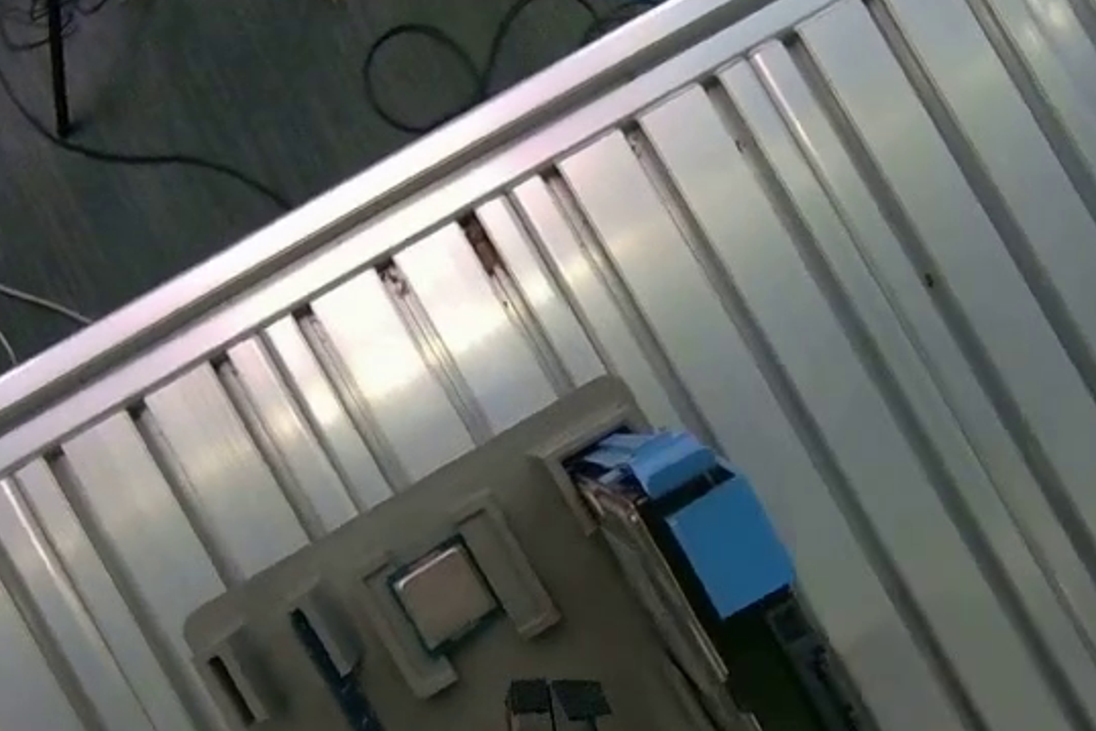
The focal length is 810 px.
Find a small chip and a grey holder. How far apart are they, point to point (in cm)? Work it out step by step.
Small chip: at (443, 595), depth ≈ 31.8 cm
Grey holder: at (546, 444), depth ≈ 32.2 cm
Gap in the image plane ≈ 7.2 cm
Depth gap = 32.2 - 31.8 = 0.4 cm
Straight-line distance = √(gap in the image plane² + depth gap²) = √(7.2² + 0.4²) = 7.2 cm
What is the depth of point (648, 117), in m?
0.34
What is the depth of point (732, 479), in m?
0.18
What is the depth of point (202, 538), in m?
0.34
